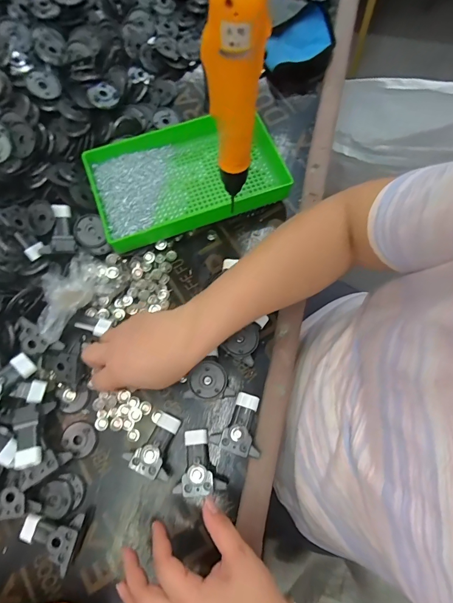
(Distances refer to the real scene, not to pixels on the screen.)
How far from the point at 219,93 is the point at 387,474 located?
0.332m

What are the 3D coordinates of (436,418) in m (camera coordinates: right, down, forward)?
(0.152, 0.085, 0.248)

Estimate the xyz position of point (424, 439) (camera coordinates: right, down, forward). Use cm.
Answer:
(14.6, 10.2, 25.4)

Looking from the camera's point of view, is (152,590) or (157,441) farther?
(157,441)

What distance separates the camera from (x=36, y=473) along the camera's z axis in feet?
1.197

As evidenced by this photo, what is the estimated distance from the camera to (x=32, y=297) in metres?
0.417

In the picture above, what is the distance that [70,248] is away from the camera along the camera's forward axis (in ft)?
1.458

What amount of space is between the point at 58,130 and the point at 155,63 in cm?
19.5

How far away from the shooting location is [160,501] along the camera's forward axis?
382 millimetres

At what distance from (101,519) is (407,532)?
0.995ft

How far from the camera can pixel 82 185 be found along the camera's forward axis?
465 mm

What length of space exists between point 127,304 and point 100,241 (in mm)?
97

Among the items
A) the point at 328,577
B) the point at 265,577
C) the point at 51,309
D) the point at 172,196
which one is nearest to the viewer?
the point at 265,577

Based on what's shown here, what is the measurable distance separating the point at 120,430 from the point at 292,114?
0.504 meters

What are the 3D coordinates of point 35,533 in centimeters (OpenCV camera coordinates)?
(-20.1, 24.5, 35.9)

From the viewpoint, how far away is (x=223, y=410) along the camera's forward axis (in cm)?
40.6

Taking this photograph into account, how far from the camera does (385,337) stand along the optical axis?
12.62 inches

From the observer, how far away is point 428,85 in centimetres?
67.9

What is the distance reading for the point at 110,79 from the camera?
0.495 meters

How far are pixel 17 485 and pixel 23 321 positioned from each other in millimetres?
178

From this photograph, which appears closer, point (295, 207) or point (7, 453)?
point (7, 453)

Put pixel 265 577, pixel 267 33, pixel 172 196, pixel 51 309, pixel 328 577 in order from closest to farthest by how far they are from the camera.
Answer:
1. pixel 267 33
2. pixel 265 577
3. pixel 51 309
4. pixel 172 196
5. pixel 328 577
